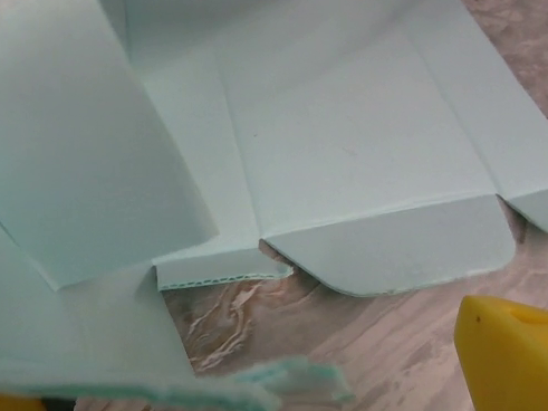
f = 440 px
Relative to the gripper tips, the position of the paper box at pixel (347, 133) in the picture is higher.
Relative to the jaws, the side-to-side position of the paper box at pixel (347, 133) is 4 centimetres right.
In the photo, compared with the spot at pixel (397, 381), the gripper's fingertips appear higher.
